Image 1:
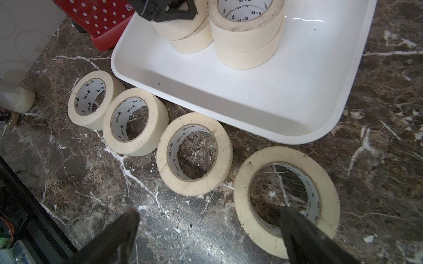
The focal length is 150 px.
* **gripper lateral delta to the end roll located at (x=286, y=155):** 3.7 inches to the right
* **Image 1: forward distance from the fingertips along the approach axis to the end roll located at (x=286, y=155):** 3.7 inches
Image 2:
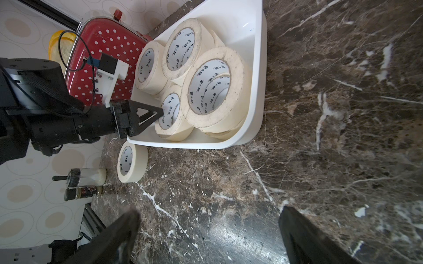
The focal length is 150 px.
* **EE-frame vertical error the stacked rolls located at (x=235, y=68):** 2.7 inches up
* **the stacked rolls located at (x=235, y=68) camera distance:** 7.5 inches
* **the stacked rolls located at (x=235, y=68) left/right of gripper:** right
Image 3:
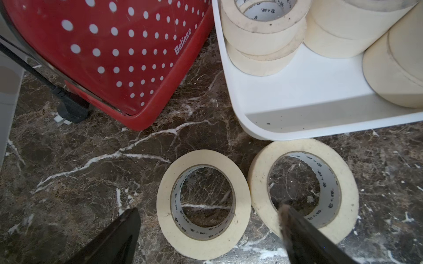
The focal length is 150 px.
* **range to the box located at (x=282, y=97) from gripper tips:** 8.2 inches
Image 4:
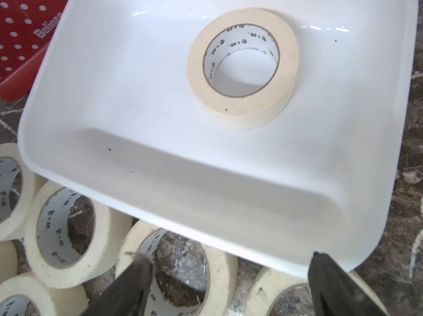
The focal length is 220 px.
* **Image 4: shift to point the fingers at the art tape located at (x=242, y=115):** 0.3 inches to the right; 0.7 inches up
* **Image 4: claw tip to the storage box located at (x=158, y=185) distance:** 7.1 inches
